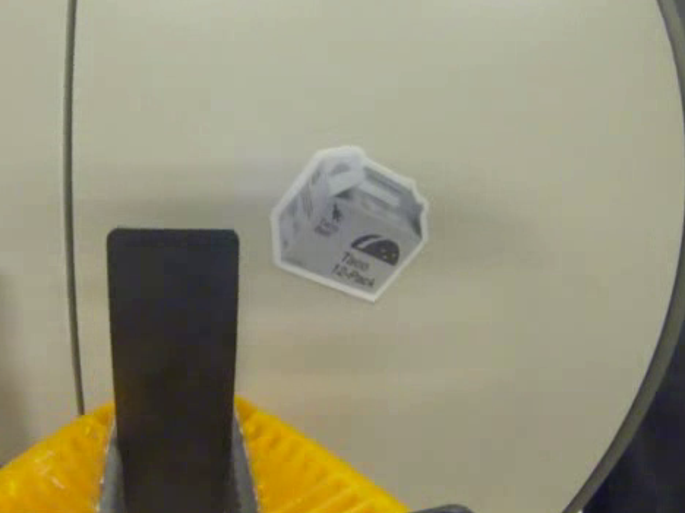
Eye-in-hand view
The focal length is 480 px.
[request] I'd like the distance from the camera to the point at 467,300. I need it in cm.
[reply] Maybe 16.1 cm.
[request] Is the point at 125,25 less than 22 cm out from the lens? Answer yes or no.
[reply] yes
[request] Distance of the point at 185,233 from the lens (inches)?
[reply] I'd say 3.9 in.
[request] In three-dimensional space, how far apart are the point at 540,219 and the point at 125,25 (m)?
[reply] It's about 0.157 m.
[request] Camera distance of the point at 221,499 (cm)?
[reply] Depth: 11.7 cm.
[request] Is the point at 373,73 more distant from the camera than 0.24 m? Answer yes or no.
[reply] no
